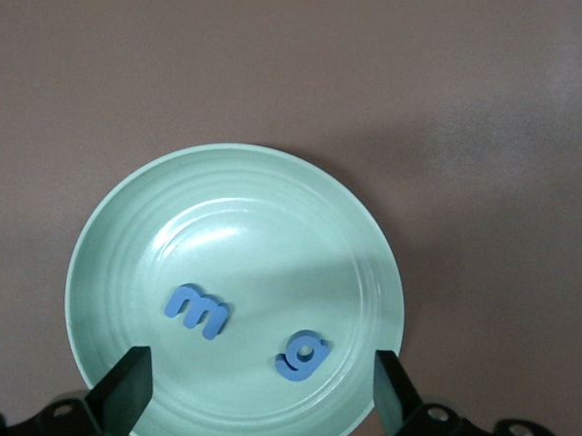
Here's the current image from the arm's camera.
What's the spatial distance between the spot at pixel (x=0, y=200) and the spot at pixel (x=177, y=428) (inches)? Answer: 7.5 in
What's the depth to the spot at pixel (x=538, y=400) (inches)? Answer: 9.6 in
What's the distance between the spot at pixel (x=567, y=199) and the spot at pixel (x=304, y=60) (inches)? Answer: 7.2 in
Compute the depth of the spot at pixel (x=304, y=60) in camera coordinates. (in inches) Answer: 9.1 in
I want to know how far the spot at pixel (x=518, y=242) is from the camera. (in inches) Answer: 9.3 in
